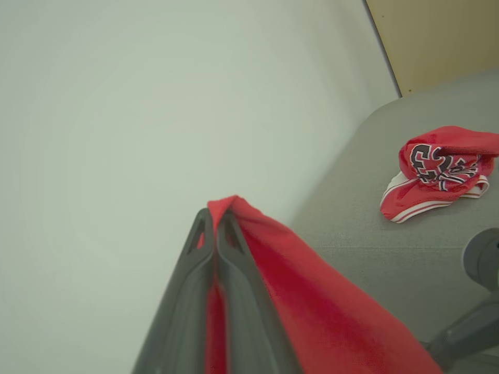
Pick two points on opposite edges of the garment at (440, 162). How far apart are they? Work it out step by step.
Physical size ≈ 12.9 cm
Opposite edges: (430, 131), (453, 201)
Size in pixels = √((453 - 430)² + (201 - 131)²) = 74 px
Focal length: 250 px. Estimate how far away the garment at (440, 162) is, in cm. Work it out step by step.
Distance from the camera = focal length · physical size / size in pixels = 250 · 12.9 / 74 = 43.6 cm
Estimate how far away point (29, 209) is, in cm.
41.7
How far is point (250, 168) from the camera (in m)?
0.739
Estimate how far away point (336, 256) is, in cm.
53.6
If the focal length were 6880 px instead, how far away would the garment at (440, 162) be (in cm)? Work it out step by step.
Distance from the camera = focal length · physical size / size in pixels = 6880 · 12.9 / 74 = 1199.4 cm
